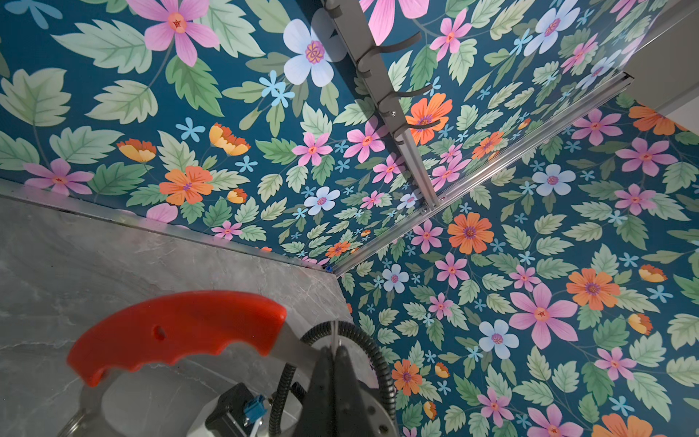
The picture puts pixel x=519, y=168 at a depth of 71.0 cm.
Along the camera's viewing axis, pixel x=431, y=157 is 59.7 cm out.
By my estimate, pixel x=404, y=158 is 50.8 cm from the camera.
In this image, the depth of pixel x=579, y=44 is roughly 48.1 cm.
